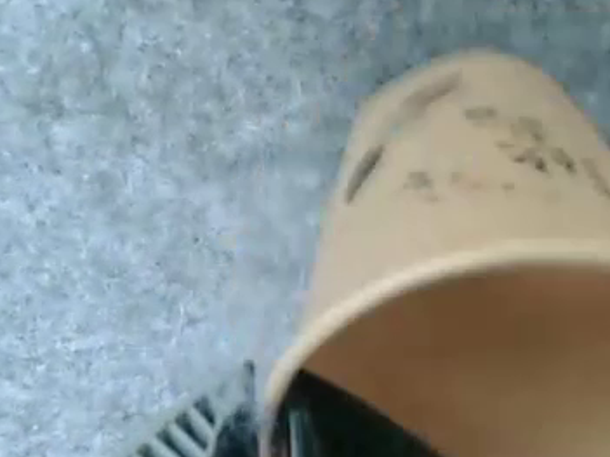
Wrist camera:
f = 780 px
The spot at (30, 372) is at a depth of 202 mm.
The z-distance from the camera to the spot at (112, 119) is 180 mm.
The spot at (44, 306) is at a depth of 195 mm.
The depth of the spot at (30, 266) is 191 mm.
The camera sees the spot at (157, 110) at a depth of 180 mm.
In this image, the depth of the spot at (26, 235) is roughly 188 mm.
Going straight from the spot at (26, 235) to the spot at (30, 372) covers 38 mm.
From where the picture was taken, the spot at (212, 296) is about 194 mm away.
